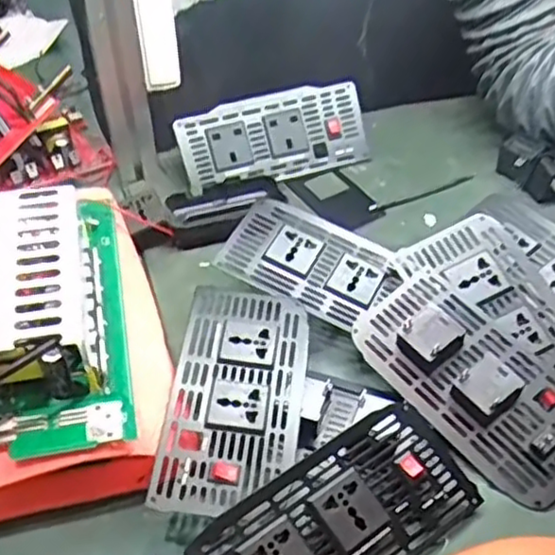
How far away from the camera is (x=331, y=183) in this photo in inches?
27.57

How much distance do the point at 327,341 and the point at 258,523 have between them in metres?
0.192

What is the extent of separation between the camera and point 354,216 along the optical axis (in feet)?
2.218

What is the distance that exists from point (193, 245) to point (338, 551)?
1.064 ft

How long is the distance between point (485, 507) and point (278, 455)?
0.472ft

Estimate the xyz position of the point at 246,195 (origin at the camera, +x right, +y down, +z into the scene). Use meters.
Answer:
(-0.030, -0.074, 0.675)

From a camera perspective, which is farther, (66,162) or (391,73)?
(391,73)

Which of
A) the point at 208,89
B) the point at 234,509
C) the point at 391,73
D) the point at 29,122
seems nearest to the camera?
the point at 234,509

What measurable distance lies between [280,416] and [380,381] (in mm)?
96

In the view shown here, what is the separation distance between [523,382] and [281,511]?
19.9 cm

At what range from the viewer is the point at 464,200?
0.667 metres

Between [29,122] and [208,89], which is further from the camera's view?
[208,89]

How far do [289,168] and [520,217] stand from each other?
0.229m

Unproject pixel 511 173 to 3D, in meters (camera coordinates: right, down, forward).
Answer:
(0.226, -0.095, 0.701)

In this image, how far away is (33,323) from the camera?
427 mm

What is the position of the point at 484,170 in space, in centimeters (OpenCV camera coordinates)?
(20.3, -10.0, 71.6)

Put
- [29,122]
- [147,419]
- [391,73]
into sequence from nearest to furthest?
[147,419], [29,122], [391,73]

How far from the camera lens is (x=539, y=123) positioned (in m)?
0.691

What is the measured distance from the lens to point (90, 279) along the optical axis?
19.63 inches

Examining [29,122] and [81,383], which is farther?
[29,122]

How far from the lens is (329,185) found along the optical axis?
701mm

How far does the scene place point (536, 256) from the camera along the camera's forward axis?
58.2cm

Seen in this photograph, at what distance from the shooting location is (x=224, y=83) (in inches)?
29.34
